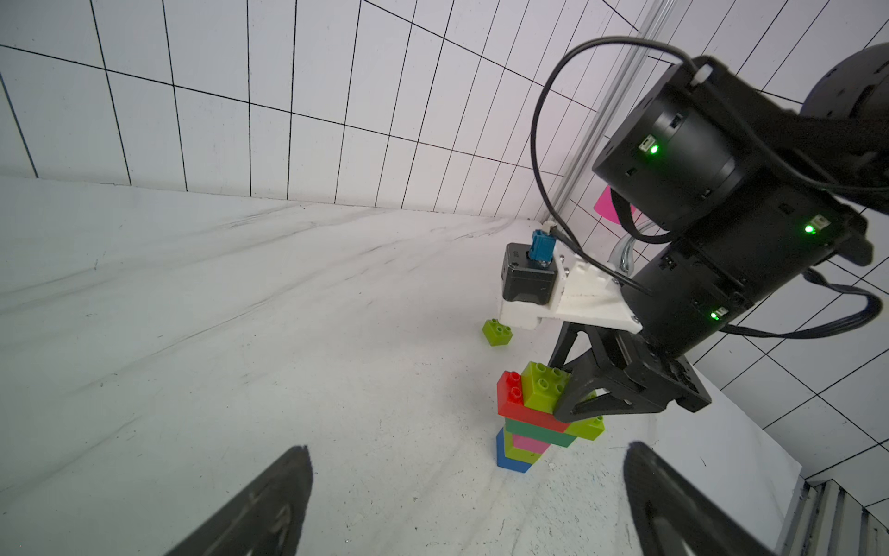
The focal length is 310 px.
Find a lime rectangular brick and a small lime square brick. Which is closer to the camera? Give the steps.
Lime rectangular brick: pixel (514, 452), depth ≈ 29.6 cm
Small lime square brick: pixel (544, 381), depth ≈ 26.0 cm
Compare the depths: 26.0 < 29.6
Answer: small lime square brick
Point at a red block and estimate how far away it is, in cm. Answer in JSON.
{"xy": [510, 402], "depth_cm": 26.0}
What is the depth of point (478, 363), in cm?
40.1
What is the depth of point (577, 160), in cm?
83.5
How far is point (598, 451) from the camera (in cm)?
37.5
